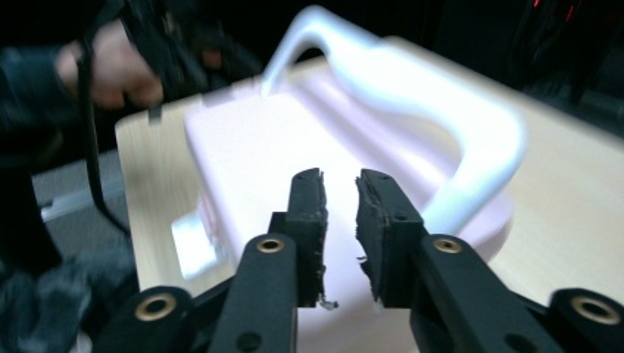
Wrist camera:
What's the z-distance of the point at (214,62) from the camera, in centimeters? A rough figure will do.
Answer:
35 cm
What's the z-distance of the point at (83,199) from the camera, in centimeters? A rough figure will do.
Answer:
130 cm
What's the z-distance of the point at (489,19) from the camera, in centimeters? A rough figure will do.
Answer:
140 cm
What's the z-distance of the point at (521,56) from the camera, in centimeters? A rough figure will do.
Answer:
166 cm
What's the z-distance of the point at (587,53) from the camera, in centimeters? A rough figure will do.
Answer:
136 cm
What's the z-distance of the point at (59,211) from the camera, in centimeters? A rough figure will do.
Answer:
126 cm
